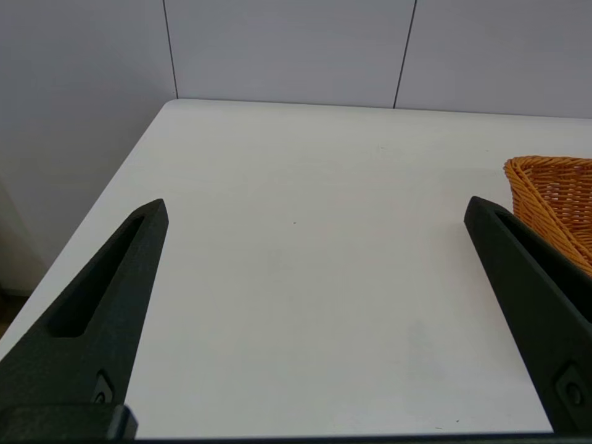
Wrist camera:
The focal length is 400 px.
camera depth of pixel (x=354, y=26) (meters): 0.642
camera depth of pixel (x=462, y=286) (meters): 0.397
camera depth of pixel (x=140, y=365) (meters): 0.306
